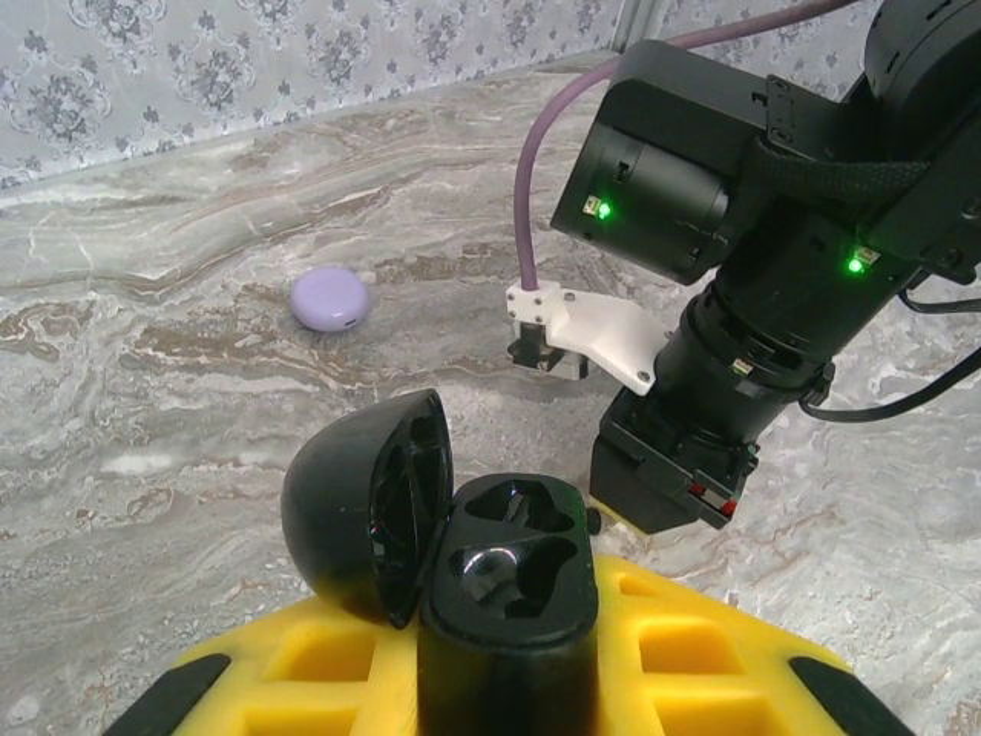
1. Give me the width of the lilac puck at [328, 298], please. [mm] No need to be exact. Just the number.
49
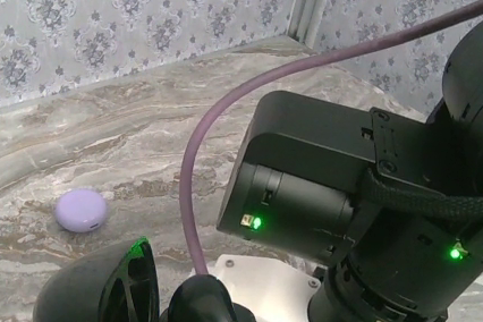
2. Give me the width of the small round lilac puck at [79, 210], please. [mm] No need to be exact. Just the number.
49
